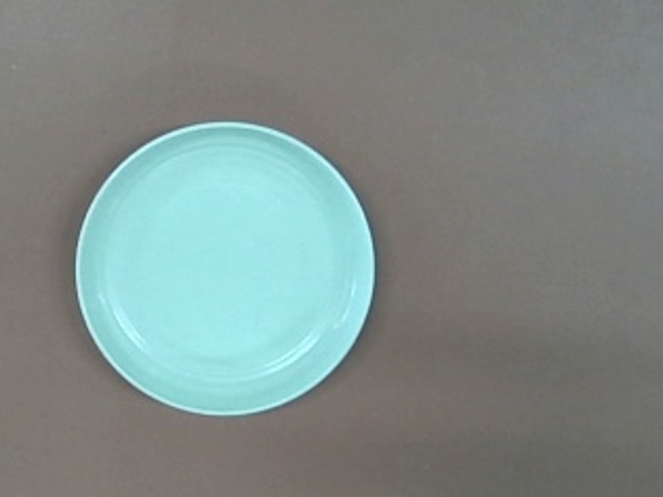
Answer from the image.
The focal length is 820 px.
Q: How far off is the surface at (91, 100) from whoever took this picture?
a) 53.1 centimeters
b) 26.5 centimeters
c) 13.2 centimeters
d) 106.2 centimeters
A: a
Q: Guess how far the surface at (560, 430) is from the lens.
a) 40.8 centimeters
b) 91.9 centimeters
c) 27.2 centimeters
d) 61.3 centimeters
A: d
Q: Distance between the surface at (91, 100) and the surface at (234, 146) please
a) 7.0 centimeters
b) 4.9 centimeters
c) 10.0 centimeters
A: c
